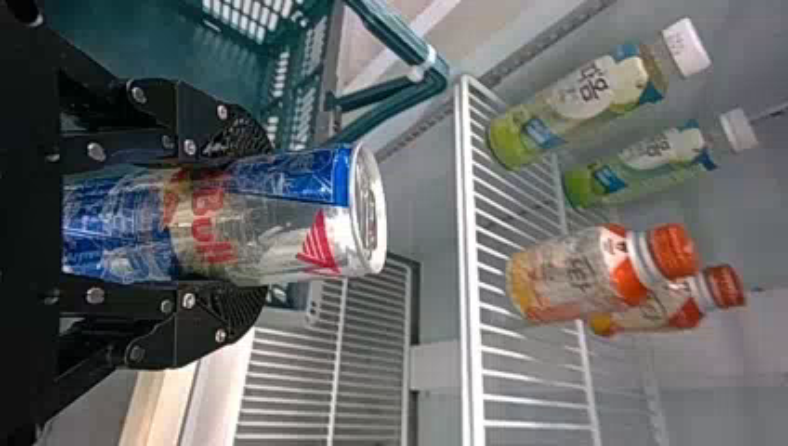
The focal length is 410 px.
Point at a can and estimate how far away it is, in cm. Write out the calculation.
Pixel: (272, 220)
Endpoints: (218, 169), (228, 278)
Size in pixels = √((228 - 218)² + (278 - 169)²) = 109 px
True size ≈ 4.2 cm
Distance from the camera = focal length · true size / size in pixels = 410 · 4.2 / 109 = 15.8 cm
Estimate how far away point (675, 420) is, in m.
0.464
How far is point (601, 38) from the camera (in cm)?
39.1
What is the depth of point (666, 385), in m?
0.476
